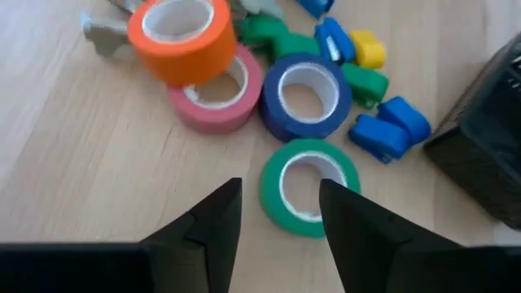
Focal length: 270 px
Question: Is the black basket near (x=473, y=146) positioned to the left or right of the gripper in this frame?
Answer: Right, judging by the image.

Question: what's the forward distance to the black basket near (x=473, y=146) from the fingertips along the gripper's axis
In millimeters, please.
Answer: Approximately 51 mm.

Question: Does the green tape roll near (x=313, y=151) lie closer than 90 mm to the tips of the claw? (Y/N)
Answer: Y

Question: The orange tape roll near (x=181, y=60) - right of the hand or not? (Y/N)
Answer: N

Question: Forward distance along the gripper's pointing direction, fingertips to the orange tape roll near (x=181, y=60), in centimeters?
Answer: 5.5 cm.

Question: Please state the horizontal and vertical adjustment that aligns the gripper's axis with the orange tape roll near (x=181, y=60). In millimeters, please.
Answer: It's 53 mm to the left and 49 mm up.

